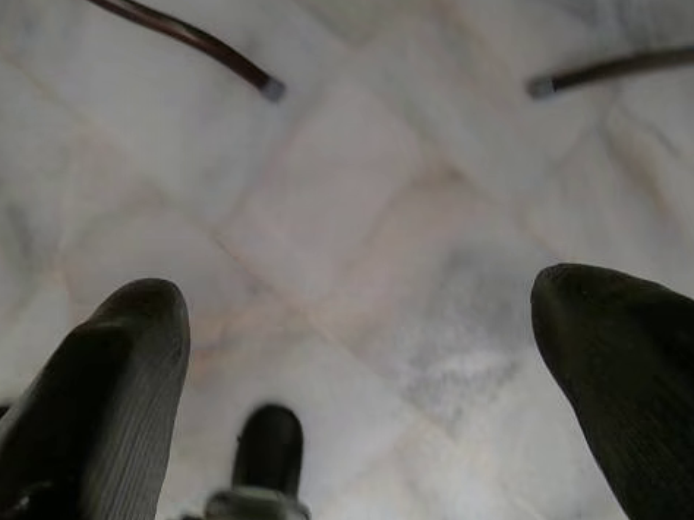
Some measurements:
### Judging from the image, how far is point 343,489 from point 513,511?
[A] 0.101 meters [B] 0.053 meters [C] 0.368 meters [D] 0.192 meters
[D]

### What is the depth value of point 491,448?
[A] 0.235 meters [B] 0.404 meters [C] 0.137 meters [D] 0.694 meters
[D]

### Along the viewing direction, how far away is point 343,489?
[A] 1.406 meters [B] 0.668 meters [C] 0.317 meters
[B]

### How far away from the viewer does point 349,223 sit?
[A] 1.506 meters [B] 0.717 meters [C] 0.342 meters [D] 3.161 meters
[B]

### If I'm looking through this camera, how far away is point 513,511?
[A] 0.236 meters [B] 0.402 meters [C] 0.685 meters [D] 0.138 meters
[C]

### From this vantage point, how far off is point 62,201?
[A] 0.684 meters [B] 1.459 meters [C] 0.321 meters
[A]

